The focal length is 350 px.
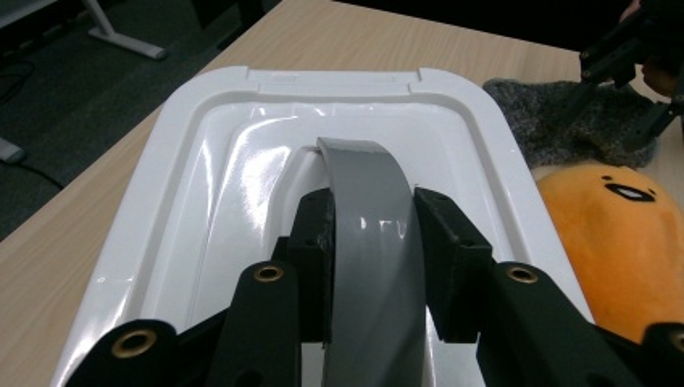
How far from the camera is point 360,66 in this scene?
49.4cm

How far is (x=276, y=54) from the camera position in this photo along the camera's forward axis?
520 mm

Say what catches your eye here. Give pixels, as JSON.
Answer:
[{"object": "handle", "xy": [367, 218]}, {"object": "lid", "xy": [234, 184]}]

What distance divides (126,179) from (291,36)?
1.060ft

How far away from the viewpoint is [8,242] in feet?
1.121

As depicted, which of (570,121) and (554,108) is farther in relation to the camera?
(554,108)

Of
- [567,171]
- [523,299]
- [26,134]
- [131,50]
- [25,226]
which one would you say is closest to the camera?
[523,299]

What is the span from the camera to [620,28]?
312mm

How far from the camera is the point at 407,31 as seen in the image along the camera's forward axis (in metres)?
0.543

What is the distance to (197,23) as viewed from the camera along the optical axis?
74.32 inches

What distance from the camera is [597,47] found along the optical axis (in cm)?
32.2

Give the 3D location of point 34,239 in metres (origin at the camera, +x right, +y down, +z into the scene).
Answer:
(-0.304, 0.045, 0.343)

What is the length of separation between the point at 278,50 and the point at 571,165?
41.7cm

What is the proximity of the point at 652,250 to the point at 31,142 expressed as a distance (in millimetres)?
1885

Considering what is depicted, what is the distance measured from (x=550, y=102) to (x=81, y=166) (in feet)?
5.009

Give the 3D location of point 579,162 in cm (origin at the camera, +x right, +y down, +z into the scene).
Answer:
(26.0, -3.5, 38.1)

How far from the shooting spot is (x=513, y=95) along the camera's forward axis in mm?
400

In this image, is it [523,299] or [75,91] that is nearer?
[523,299]
